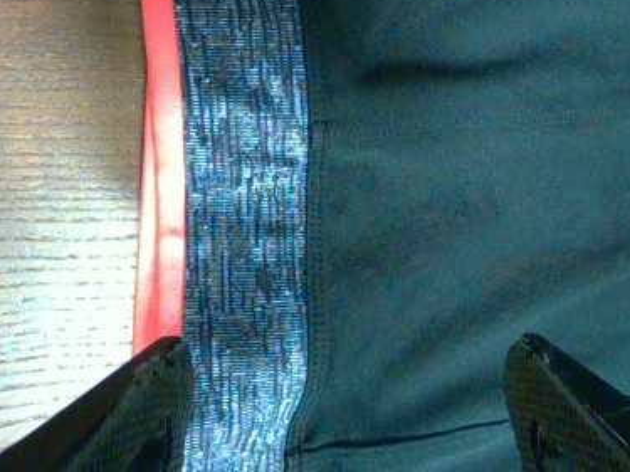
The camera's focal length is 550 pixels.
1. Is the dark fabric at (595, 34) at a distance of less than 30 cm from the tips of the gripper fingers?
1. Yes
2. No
1
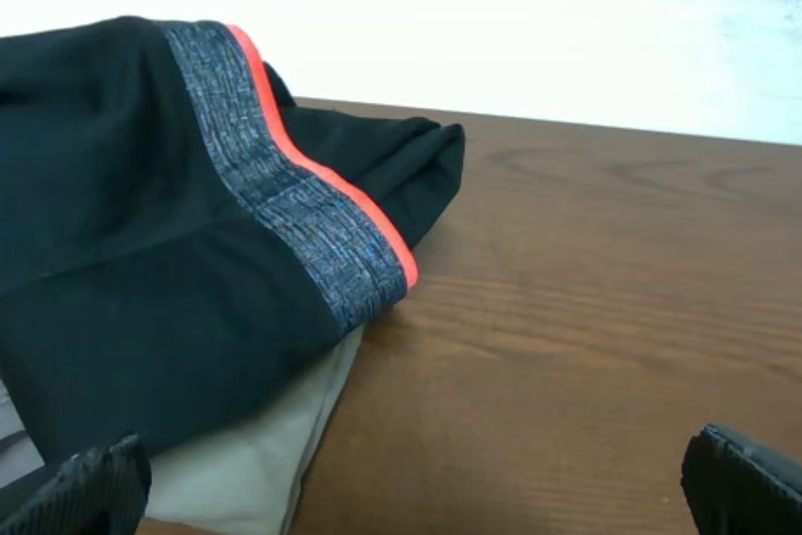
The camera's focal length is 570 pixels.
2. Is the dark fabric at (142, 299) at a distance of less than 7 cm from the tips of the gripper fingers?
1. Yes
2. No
2
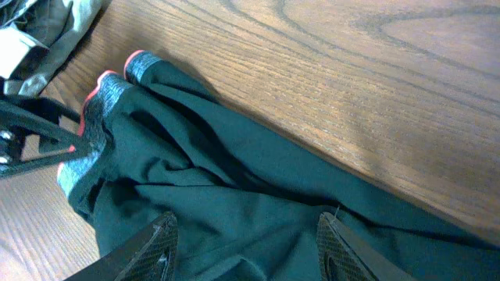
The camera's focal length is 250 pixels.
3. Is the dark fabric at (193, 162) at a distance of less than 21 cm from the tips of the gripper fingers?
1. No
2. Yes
2
